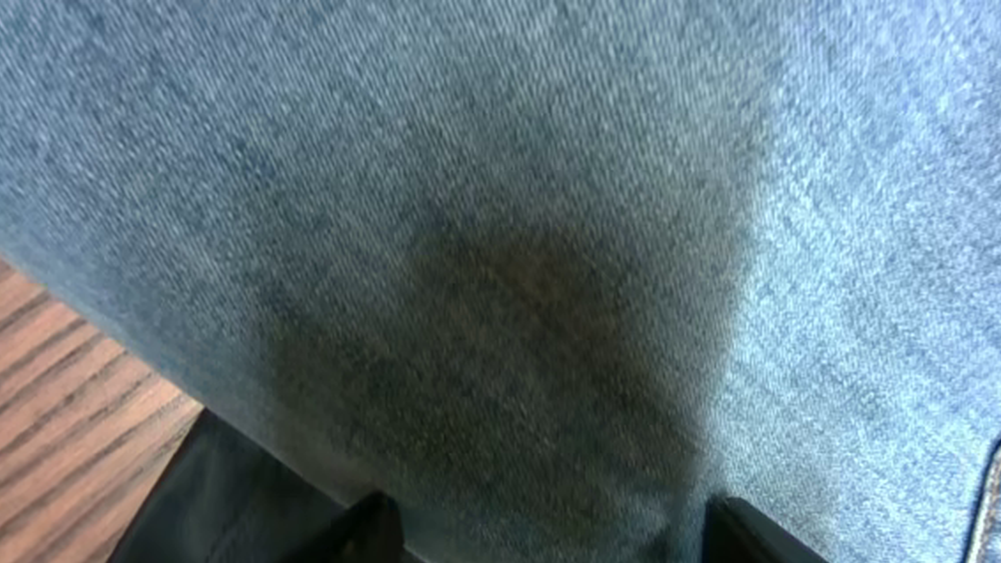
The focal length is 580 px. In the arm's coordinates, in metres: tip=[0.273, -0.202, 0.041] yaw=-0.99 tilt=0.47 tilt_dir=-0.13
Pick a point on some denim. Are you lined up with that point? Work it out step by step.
Denim: at (582, 262)
Spot straight below the gripper: (539, 512)
Gap right in the image ≈ 0.004 m
Gap up in the image ≈ 0.043 m
Image right, in the arm's axes = (cos(yaw), sin(yaw)) = (cos(-0.99), sin(-0.99)) = (0.549, -0.836)
Image up, in the arm's axes = (-sin(yaw), cos(yaw)) = (0.836, 0.549)
Move = gap right * image right + gap up * image up = 0.004 * (0.549, -0.836) + 0.043 * (0.836, 0.549) = (0.038, 0.020) m
Target = tip + move = (0.273, -0.202) + (0.038, 0.020) = (0.311, -0.182) m
Distance to move = sqrt(0.038^2 + 0.020^2) = 0.043 m
Lined up (within 0.02 m)? 0.043 >= 0.02, so no
